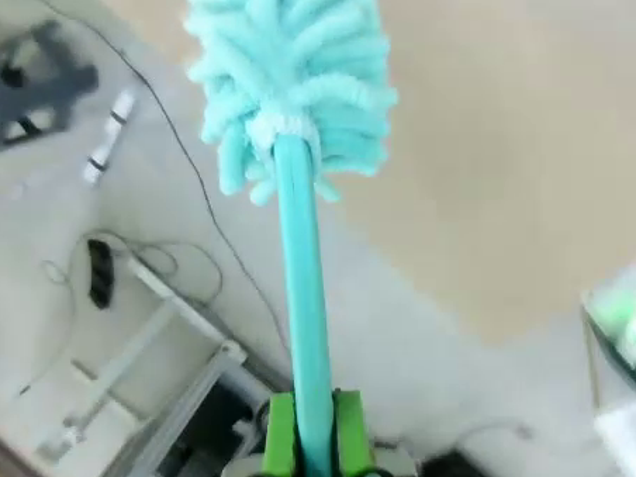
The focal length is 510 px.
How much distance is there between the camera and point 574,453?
5.584ft

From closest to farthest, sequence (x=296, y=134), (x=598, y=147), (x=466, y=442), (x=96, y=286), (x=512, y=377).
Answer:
1. (x=296, y=134)
2. (x=598, y=147)
3. (x=512, y=377)
4. (x=466, y=442)
5. (x=96, y=286)

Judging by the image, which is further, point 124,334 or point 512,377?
point 124,334

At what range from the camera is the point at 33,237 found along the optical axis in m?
2.109

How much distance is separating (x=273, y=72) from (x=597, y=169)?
36.7 centimetres

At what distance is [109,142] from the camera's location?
1677 millimetres

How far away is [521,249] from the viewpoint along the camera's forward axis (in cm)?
46.3

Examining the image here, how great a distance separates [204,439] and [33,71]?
1.524 metres

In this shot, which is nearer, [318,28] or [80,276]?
[318,28]

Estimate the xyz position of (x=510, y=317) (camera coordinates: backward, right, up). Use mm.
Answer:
(-502, 200, -79)

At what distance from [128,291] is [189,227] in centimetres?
50.6

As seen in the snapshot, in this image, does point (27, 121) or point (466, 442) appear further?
point (466, 442)

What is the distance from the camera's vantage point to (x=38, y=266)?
219.5cm

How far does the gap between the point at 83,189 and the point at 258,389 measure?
3.380 ft

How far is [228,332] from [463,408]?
942mm

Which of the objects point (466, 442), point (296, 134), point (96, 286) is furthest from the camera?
point (96, 286)

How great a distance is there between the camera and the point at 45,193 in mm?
1949

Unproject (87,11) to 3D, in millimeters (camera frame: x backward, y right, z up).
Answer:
(-1492, -758, 780)

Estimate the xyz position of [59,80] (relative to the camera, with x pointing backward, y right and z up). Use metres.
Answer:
(-1.481, -0.836, 0.533)

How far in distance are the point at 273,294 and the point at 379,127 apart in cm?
164.4

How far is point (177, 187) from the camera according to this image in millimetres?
1698

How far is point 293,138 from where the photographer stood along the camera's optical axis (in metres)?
0.136

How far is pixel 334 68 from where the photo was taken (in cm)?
15.0
